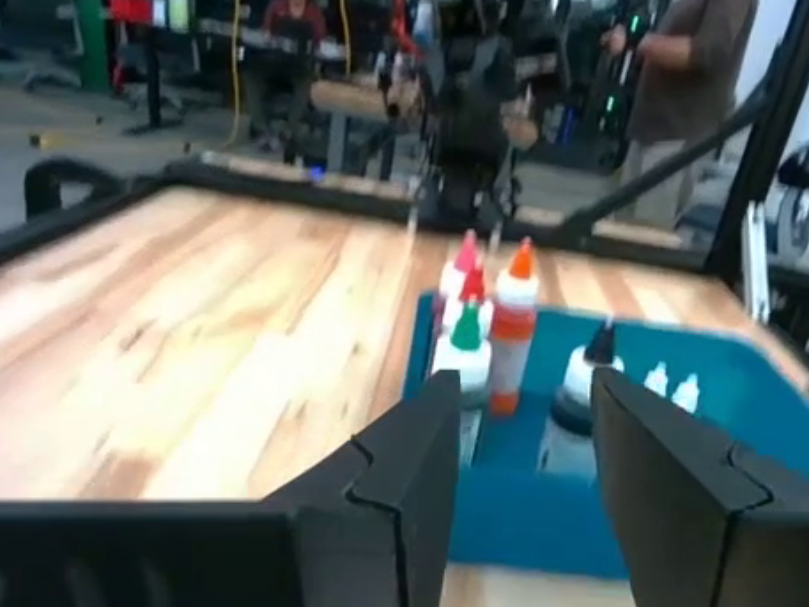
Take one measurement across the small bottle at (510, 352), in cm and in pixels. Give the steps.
True size ≈ 12.0 cm
Edges: (505, 414), (519, 248)
Size in pixels = sqrt((519 - 505)^2 + (414 - 248)^2) = 167 px
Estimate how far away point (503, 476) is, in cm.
25.6
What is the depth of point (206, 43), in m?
3.38
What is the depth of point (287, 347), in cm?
44.4
